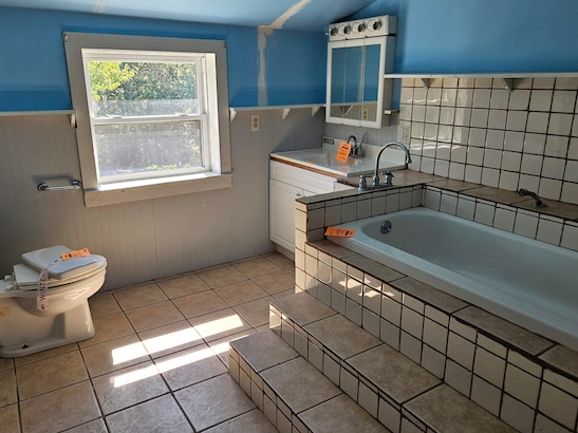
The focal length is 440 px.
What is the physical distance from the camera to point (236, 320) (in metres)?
2.75

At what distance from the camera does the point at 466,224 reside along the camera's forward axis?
98.4 inches

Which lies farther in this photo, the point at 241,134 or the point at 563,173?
the point at 241,134

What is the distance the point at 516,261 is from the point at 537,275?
0.39 feet

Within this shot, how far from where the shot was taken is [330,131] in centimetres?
377

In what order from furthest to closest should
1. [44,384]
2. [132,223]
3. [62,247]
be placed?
[132,223], [62,247], [44,384]

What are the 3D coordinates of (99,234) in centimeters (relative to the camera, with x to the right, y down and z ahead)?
(-129, 12, 302)

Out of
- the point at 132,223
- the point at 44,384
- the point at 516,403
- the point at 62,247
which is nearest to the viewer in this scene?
the point at 516,403

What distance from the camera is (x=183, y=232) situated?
336 centimetres

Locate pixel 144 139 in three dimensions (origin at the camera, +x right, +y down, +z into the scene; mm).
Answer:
(-1019, -540, 3098)

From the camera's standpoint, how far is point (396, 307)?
1.80m

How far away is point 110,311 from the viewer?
2873 millimetres

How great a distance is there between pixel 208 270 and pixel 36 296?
1.36 metres

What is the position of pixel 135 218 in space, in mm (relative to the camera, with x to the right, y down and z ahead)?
(-1081, 10, 3123)

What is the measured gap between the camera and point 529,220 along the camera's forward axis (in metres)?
2.27

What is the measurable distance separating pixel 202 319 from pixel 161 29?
191 centimetres

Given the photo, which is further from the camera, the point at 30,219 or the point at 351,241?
the point at 30,219

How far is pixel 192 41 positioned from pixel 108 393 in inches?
87.3

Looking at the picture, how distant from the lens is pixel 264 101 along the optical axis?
343 centimetres

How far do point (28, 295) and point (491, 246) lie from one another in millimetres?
2451

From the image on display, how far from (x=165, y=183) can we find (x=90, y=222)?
1.82 ft

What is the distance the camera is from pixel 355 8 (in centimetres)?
322

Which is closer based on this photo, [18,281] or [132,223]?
[18,281]
